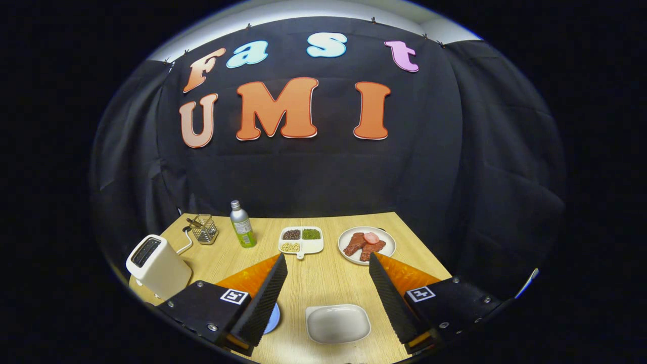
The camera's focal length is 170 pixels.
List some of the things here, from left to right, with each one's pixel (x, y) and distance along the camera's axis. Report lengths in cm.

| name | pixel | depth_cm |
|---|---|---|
| metal wire basket | [206, 234] | 48.3 |
| green and silver bottle | [241, 224] | 46.9 |
| orange letter sign | [294, 100] | 58.2 |
| white divided tray | [313, 246] | 53.6 |
| white round plate | [344, 239] | 57.0 |
| brown meat piece | [357, 241] | 54.3 |
| brown meat piece | [365, 256] | 47.8 |
| orange letter sign | [370, 126] | 65.1 |
| pink round slice | [371, 238] | 53.7 |

